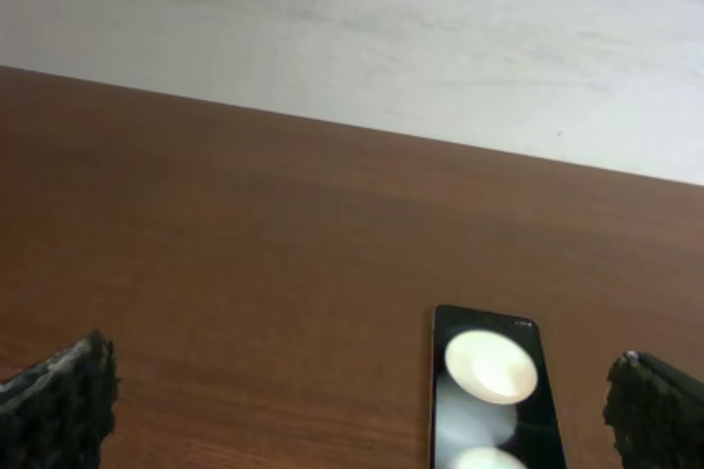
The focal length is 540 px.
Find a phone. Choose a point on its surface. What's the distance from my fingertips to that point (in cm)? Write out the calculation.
Where the fingertips would meet: pixel (368, 376), depth ≈ 9.5 cm
Phone: pixel (494, 443), depth ≈ 27.6 cm
Ahead = object depth - fingertip depth = 27.6 - 9.5 = 18.1 cm
Right of the fingertips ≈ 6.4 cm
Down from the fingertips ≈ 9.9 cm
Total distance = sqrt(ahead^2 + right^2 + down^2) = sqrt(18.1^2 + 6.4^2 + 9.9^2) = 21.6 cm
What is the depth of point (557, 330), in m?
0.365
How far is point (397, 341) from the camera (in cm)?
34.0
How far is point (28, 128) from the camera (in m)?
0.529
